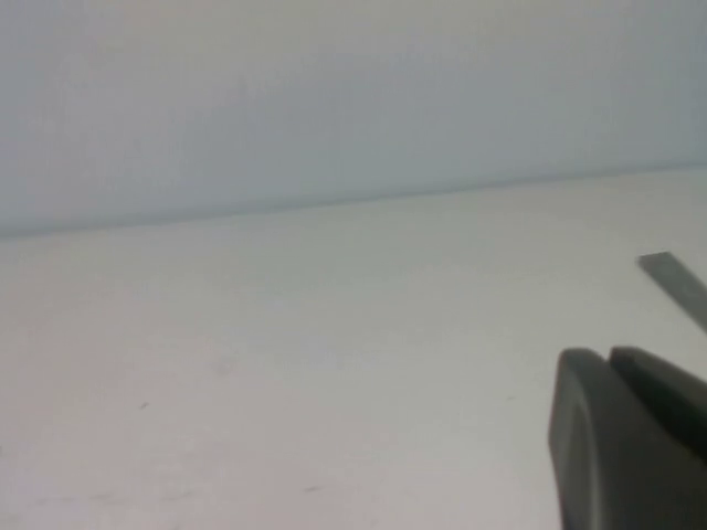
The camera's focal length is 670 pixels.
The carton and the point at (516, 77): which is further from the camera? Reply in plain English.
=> No carton in view, so I can't say.
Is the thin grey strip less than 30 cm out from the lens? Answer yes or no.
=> no
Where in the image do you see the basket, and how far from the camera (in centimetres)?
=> I don't see any basket in this image.
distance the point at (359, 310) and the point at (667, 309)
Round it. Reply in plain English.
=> ~25 cm
